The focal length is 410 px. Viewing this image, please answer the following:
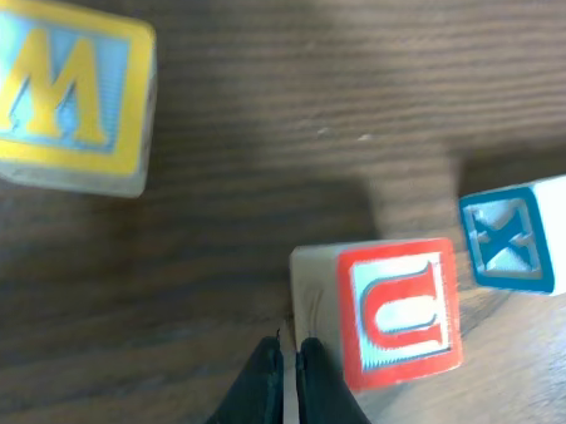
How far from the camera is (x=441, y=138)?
0.432ft

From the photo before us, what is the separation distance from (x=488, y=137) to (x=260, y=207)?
8.5 centimetres

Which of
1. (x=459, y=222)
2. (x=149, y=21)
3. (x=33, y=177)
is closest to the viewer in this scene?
(x=33, y=177)

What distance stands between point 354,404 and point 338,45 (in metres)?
0.101

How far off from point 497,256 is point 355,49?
0.076m

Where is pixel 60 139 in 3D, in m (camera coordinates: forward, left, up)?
(0.072, 0.039, 0.013)

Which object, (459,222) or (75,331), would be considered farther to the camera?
(459,222)

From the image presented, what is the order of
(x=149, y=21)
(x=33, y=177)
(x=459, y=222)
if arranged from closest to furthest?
(x=33, y=177) → (x=149, y=21) → (x=459, y=222)

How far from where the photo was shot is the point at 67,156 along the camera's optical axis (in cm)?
7.2

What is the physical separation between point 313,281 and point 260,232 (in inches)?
0.89

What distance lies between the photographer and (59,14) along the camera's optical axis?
7.3 centimetres

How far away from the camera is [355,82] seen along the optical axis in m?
0.124

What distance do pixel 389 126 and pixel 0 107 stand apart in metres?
0.099

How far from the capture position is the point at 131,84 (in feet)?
0.247

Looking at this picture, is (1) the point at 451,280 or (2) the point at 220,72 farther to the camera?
(2) the point at 220,72

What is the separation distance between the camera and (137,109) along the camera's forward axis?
0.247ft

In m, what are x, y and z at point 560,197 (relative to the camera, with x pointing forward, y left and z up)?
(0.104, -0.072, 0.004)

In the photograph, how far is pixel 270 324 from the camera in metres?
0.110

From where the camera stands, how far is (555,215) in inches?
4.05

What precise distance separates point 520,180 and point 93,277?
0.138 m

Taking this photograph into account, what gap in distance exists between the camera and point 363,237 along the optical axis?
0.394ft

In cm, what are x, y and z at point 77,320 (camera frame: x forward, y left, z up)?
(9.6, 4.8, -2.6)

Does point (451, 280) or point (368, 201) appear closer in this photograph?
point (451, 280)
